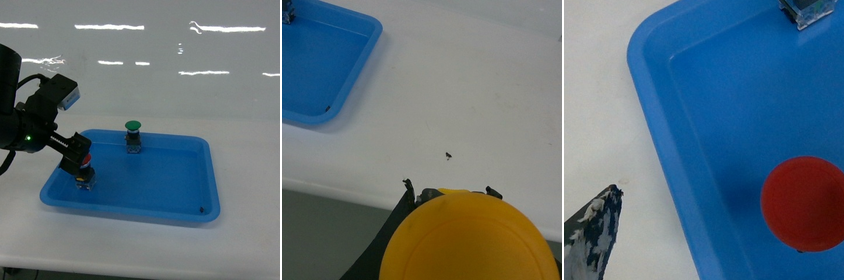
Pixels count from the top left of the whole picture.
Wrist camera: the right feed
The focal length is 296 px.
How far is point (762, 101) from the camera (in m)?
0.214
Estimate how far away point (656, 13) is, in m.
0.227
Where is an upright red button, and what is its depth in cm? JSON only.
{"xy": [809, 203], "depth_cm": 11.4}
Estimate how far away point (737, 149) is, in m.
0.206
